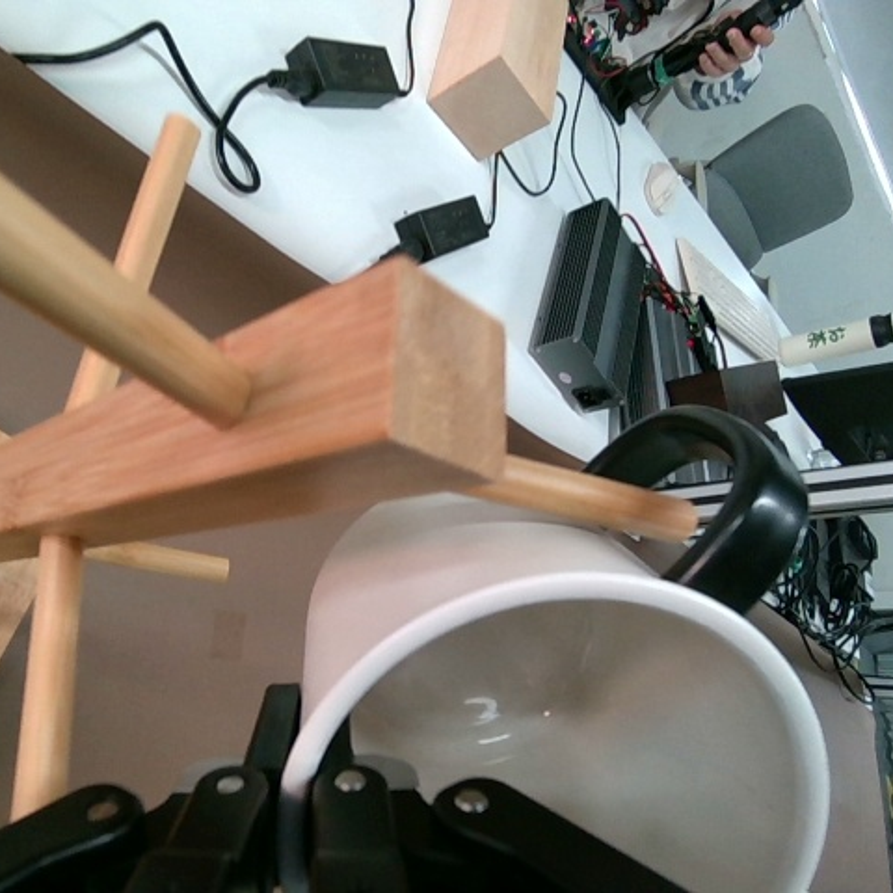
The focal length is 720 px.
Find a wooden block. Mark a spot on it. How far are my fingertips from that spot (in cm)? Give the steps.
Where the fingertips would meet: at (308, 727), depth: about 16.4 cm
Wooden block: at (493, 82), depth: about 70.4 cm
Forward = object depth - fingertip depth = 70.4 - 16.4 = 54.0 cm
Right of the fingertips: about 14.8 cm
Down from the fingertips: about -42.8 cm
Straight-line distance = sqrt(forward^2 + right^2 + down^2) = sqrt(54.0^2 + 14.8^2 + (-42.8)^2) = 70.5 cm
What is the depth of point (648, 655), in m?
0.168
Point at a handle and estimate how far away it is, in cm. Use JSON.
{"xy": [733, 562], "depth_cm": 11.9}
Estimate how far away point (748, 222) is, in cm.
195.4
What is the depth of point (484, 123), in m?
0.746
